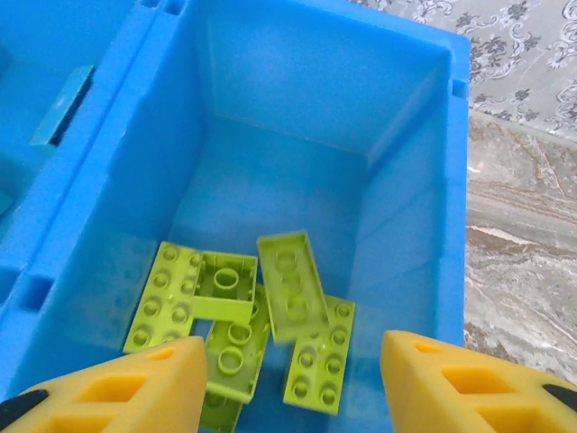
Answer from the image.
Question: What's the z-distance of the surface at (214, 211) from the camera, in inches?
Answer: 9.6 inches

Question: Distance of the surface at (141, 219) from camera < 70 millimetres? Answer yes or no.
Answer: no

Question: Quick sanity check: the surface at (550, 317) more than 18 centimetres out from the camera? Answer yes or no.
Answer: yes

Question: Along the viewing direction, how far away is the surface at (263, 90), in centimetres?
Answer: 23.2 centimetres

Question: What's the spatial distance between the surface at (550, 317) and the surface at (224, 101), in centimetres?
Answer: 28.8 centimetres

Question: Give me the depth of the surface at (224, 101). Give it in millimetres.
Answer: 249 millimetres

